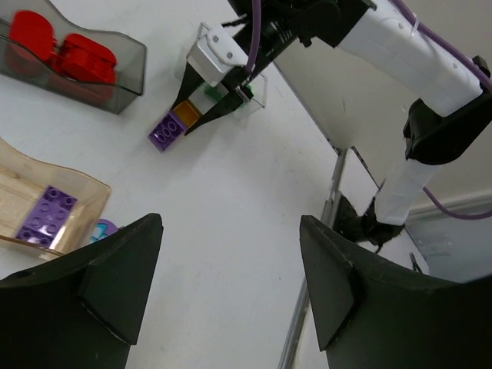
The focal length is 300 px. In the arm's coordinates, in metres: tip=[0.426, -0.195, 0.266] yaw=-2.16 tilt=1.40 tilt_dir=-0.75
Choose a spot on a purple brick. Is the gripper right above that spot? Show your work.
Purple brick: at (171, 126)
Going straight down, the gripper lands at: (72, 278)
Offset right in the picture ~ 0.067 m
Offset up in the picture ~ 0.207 m
Picture right, in the arm's axes = (cos(yaw), sin(yaw)) = (cos(-2.16), sin(-2.16)) = (-0.556, -0.831)
Picture up, in the arm's axes = (-sin(yaw), cos(yaw)) = (0.831, -0.556)
Move = offset right * picture right + offset up * picture up = 0.067 * (-0.556, -0.831) + 0.207 * (0.831, -0.556) = (0.135, -0.171) m
Target = tip + move = (0.426, -0.195) + (0.135, -0.171) = (0.561, -0.366) m
Distance to move = sqrt(0.135**2 + (-0.171)**2) = 0.218 m
Lined up (within 0.02 m)? 0.218 >= 0.02, so no
